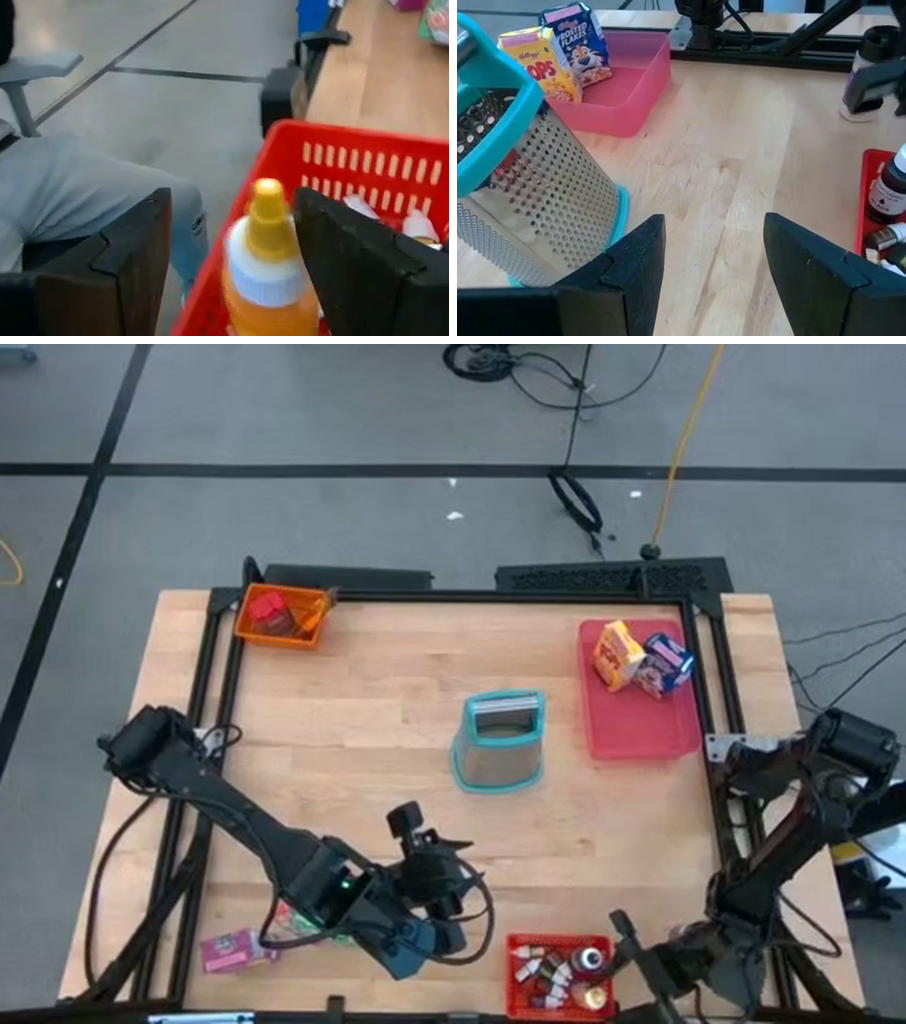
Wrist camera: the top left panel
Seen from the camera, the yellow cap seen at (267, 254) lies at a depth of 4 inches.
